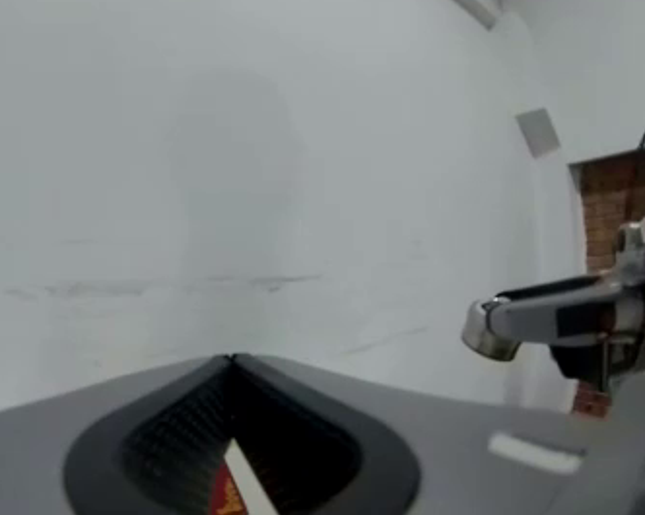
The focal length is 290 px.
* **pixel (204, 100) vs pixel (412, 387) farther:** pixel (412, 387)
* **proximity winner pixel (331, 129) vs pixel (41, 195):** pixel (41, 195)
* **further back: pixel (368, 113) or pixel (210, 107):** pixel (368, 113)
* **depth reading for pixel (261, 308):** 19 inches
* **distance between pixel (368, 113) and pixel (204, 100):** 15 inches
